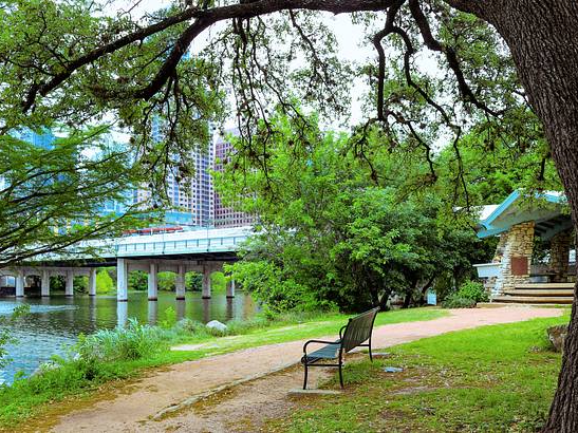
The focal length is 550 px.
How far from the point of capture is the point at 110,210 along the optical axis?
1006 centimetres

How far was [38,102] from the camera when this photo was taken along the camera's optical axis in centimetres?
695

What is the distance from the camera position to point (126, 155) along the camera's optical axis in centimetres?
923

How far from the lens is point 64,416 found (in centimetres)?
618

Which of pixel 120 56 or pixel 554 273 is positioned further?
pixel 554 273

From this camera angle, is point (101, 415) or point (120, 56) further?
point (120, 56)

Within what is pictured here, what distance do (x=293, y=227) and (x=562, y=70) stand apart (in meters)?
18.0

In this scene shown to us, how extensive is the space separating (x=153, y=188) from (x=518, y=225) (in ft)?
50.4

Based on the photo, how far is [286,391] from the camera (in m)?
6.76

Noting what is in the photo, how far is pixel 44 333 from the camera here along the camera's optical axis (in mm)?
21582

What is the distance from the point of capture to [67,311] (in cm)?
3566

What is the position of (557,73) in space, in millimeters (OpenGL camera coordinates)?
(1723, 921, -3633)

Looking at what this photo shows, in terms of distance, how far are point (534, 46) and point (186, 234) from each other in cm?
3926

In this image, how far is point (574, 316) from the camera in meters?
3.59

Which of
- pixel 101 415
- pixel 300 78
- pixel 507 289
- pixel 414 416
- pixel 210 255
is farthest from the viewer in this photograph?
pixel 210 255

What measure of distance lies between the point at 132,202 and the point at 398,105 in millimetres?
5384

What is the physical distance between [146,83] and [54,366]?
5979 mm

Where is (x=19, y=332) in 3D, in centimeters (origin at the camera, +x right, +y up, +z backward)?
(-1075, -462, -2157)

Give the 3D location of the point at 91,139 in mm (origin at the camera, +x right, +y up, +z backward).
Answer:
(-3151, 1222, -8671)

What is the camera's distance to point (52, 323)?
2572 centimetres

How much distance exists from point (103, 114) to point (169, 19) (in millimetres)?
2080

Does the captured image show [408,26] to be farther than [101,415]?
Yes

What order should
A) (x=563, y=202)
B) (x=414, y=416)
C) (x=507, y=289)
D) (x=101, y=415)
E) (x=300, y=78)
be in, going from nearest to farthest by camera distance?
1. (x=414, y=416)
2. (x=101, y=415)
3. (x=300, y=78)
4. (x=563, y=202)
5. (x=507, y=289)
